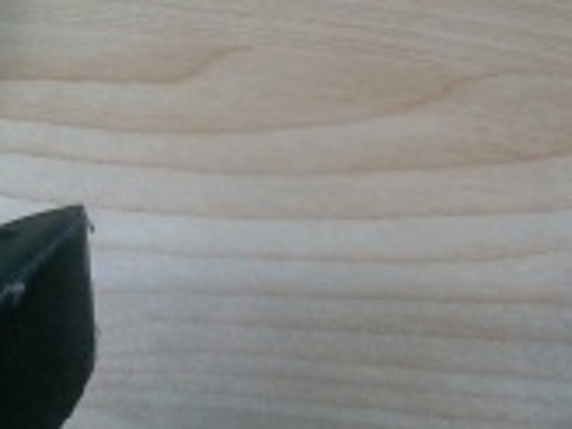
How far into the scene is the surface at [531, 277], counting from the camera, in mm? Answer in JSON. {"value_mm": 129}
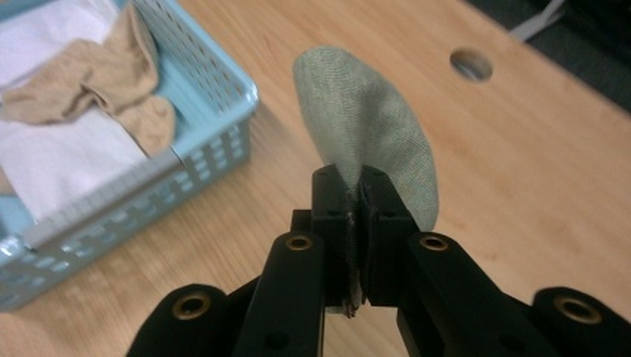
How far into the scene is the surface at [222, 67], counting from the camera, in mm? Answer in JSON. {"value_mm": 219}
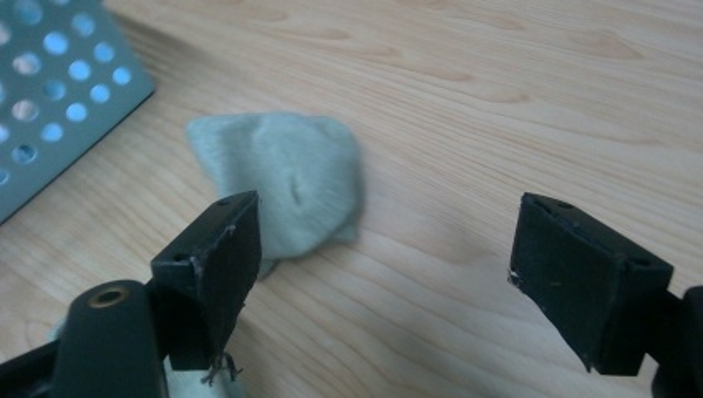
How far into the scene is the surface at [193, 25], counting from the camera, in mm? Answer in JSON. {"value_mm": 254}
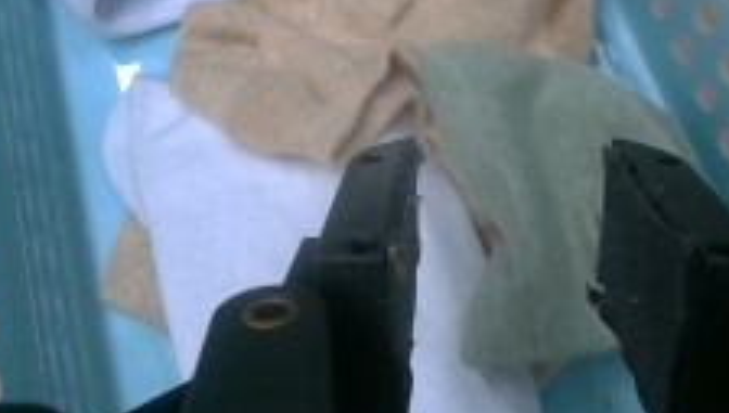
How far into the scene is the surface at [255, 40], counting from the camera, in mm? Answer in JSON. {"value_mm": 207}
